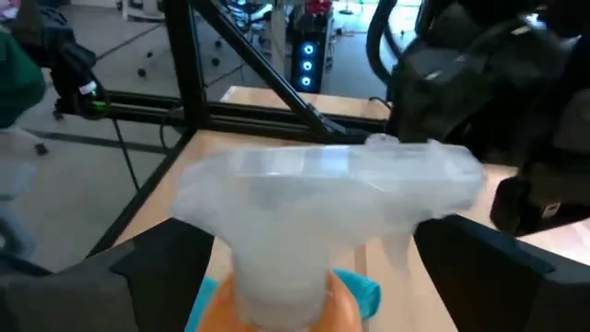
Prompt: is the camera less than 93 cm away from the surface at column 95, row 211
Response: No

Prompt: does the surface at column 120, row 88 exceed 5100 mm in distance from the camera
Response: No

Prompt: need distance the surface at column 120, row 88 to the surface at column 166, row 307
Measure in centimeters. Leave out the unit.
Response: 268.1

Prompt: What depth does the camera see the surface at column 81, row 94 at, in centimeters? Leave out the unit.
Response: 55.8

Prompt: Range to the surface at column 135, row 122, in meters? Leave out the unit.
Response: 0.565

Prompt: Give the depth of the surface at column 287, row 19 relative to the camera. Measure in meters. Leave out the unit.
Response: 2.101

